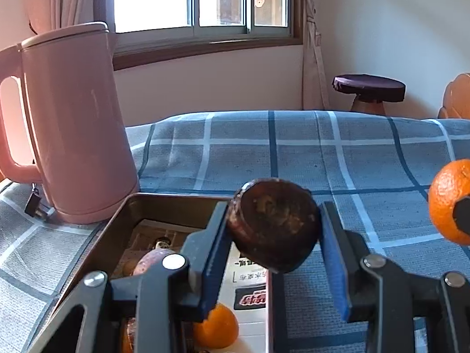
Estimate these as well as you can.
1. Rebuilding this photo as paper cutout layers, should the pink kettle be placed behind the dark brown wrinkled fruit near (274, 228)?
yes
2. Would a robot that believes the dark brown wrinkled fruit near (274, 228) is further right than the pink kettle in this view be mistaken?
no
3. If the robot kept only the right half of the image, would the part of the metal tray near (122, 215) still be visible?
no
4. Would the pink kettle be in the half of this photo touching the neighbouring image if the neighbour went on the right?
no
